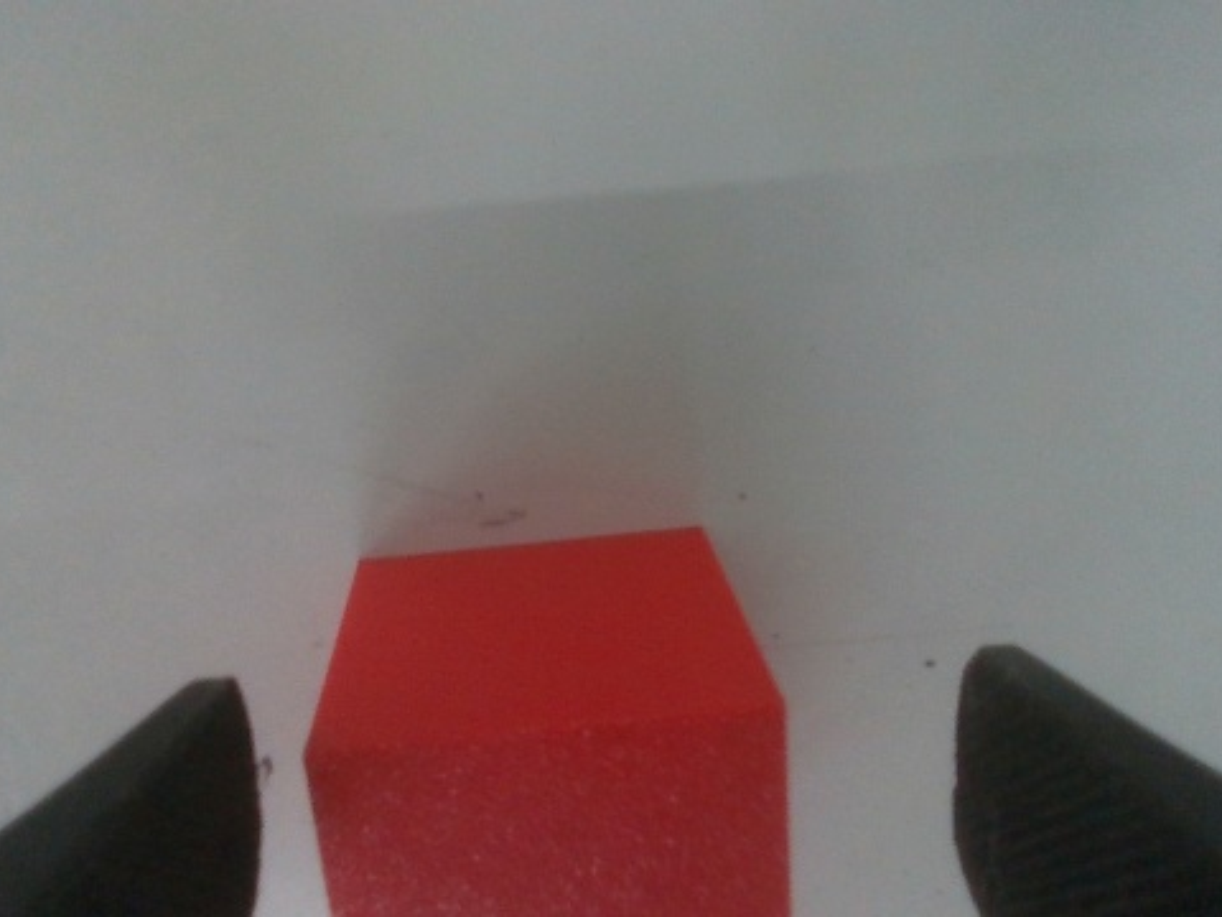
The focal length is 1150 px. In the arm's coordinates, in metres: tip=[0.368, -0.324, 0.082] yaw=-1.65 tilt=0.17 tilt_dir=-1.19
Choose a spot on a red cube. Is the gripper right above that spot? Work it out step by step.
Red cube: at (548, 739)
Spot straight below the gripper: (615, 750)
Gap right in the picture ≈ -0.007 m
Gap up in the picture ≈ 0.001 m
Picture right, in the arm's axes = (cos(yaw), sin(yaw)) = (cos(-1.65), sin(-1.65)) = (-0.079, -0.997)
Picture up, in the arm's axes = (-sin(yaw), cos(yaw)) = (0.997, -0.079)
Move = gap right × picture right + gap up × picture up = -0.007 × (-0.079, -0.997) + 0.001 × (0.997, -0.079) = (0.002, 0.007) m
New position = tip + move = (0.368, -0.324) + (0.002, 0.007) = (0.370, -0.317) m
Distance to move = √(0.002² + 0.007²) = 0.007 m
Lined up (within 0.02 m)? 0.007 < 0.02, so yes
